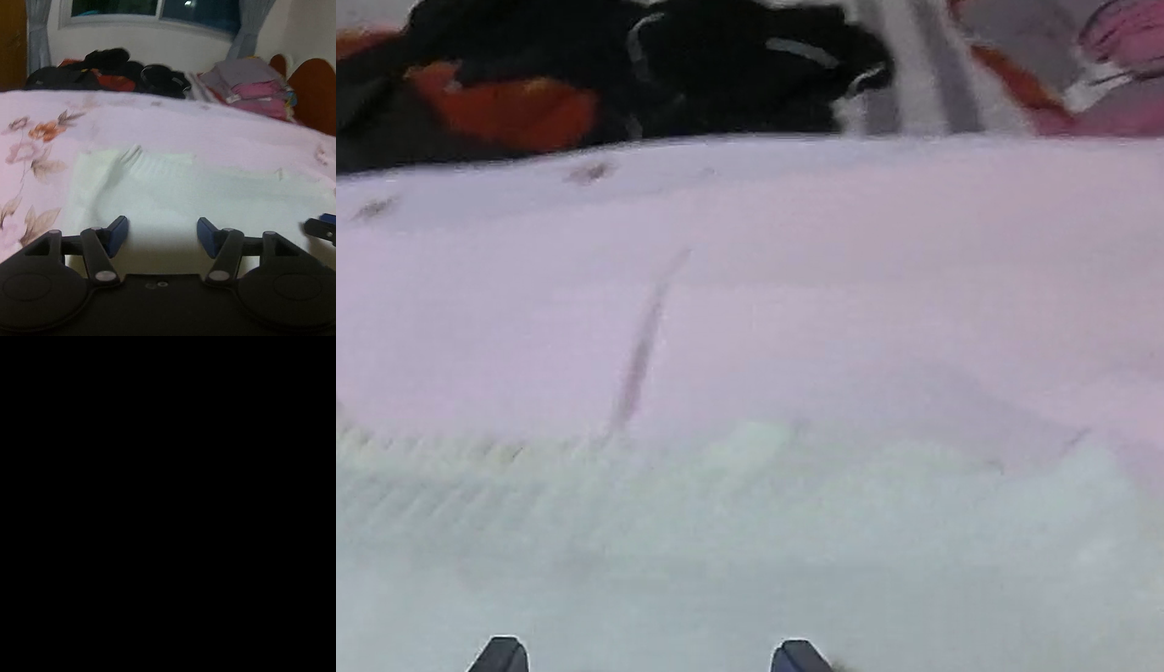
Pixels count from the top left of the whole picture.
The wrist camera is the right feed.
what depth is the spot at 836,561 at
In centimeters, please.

approximately 20.9cm

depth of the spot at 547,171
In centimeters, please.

approximately 43.2cm

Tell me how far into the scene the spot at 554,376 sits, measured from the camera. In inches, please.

approximately 11.1in

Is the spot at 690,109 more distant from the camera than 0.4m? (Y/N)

Y

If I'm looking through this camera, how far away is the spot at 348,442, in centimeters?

approximately 26.4cm

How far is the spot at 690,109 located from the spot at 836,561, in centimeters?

approximately 94.7cm

